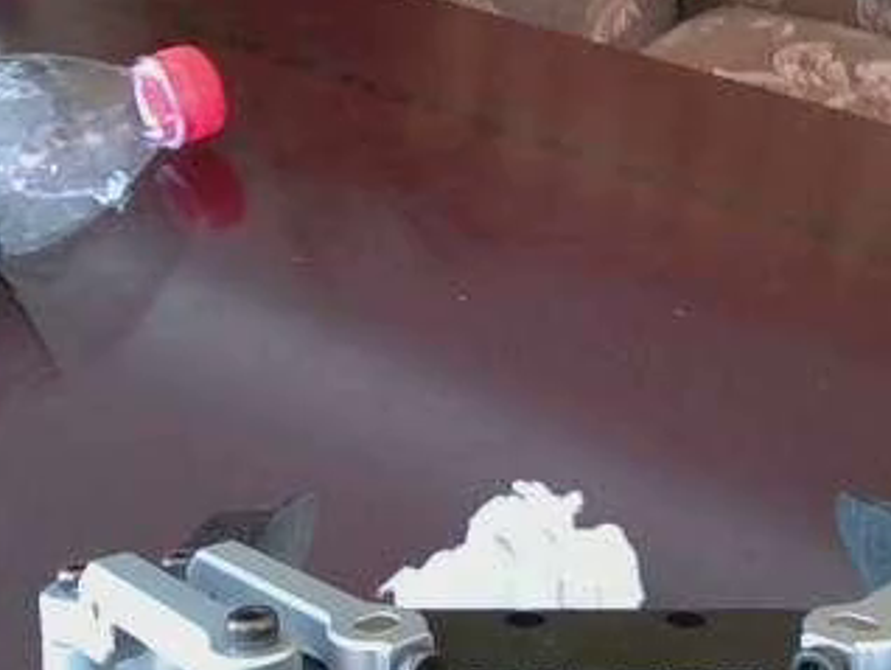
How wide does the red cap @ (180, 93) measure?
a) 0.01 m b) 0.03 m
b
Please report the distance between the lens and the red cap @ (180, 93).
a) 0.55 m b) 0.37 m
b
